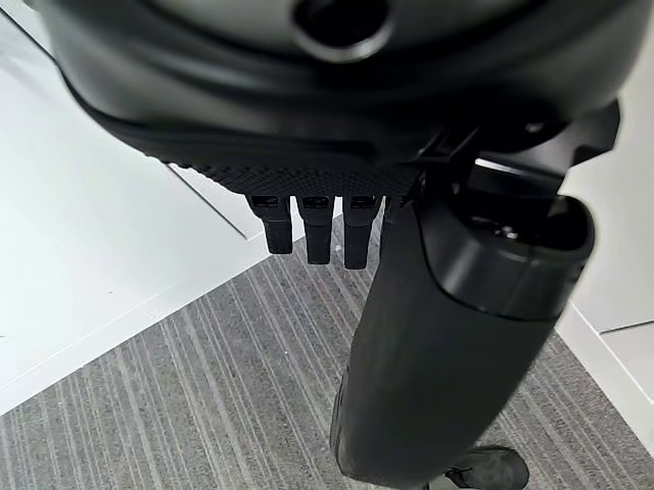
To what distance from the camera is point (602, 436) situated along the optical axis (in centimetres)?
49.2

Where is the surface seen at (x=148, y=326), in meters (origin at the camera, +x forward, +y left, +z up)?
(0.629, 0.394, -0.138)

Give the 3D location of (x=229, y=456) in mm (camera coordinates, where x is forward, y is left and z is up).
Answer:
(521, 190, -334)

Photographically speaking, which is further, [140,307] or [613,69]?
[140,307]

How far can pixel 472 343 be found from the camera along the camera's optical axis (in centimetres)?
6.6

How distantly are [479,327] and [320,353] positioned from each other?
0.53 meters

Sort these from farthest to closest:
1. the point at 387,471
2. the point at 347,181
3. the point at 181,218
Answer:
the point at 181,218, the point at 387,471, the point at 347,181

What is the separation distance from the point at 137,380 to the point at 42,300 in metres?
0.21

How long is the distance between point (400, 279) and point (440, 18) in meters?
0.05

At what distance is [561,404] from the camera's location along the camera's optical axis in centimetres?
51.1

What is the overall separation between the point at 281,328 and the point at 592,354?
1.673ft

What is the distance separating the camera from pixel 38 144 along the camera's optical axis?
303 mm

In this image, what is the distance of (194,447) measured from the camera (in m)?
0.53

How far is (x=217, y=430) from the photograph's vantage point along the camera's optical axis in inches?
21.14

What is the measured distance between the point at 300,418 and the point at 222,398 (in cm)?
14.7

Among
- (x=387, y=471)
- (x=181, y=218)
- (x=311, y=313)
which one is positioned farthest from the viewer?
(x=311, y=313)

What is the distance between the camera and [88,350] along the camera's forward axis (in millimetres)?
585

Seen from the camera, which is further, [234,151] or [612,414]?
[612,414]

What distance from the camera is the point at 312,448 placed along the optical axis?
0.51 metres

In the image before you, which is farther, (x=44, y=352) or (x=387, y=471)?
(x=44, y=352)

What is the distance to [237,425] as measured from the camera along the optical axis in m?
0.54

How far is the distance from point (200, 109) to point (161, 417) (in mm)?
663

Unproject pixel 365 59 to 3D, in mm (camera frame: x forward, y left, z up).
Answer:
(46, -3, 30)
